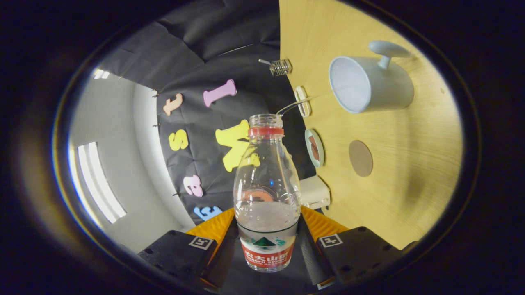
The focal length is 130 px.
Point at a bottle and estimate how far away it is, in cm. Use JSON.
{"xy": [267, 195], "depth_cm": 9.3}
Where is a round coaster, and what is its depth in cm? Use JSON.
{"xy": [359, 154], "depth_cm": 24.9}
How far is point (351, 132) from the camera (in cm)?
26.4
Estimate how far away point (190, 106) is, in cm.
96.4
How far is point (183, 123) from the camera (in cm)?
101.7
